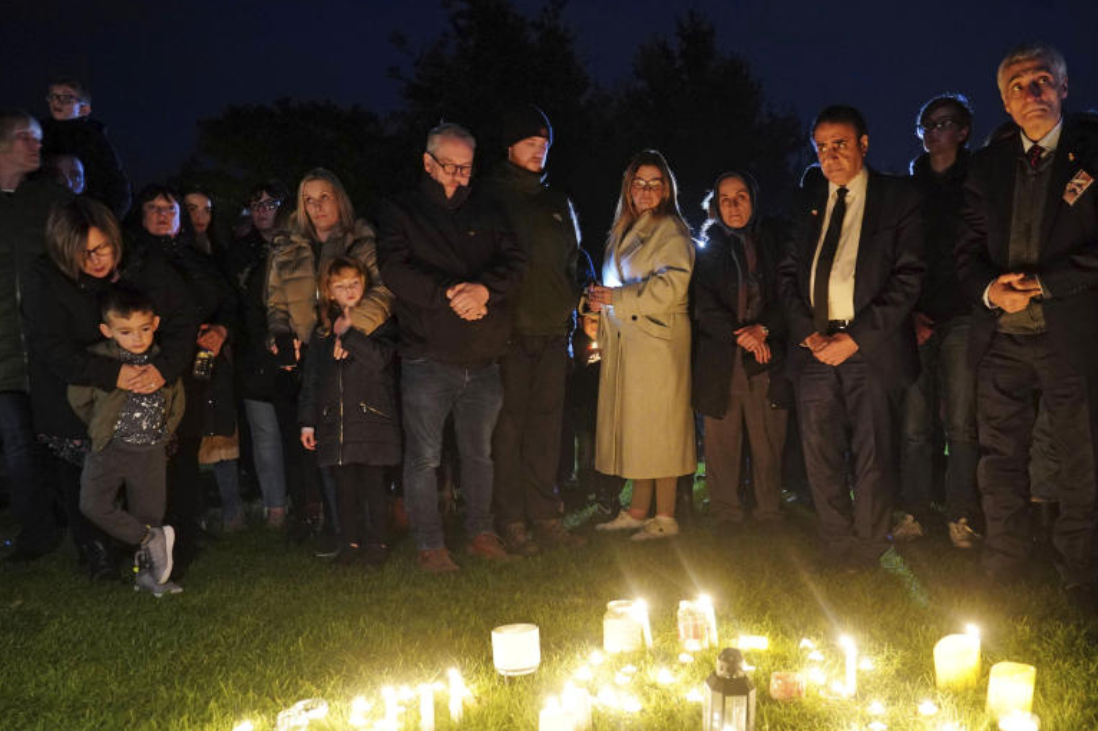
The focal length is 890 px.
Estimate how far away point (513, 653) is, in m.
3.510
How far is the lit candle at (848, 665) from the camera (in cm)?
334.4
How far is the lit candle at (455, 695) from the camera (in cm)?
316.0
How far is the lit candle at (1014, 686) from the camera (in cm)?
301.4
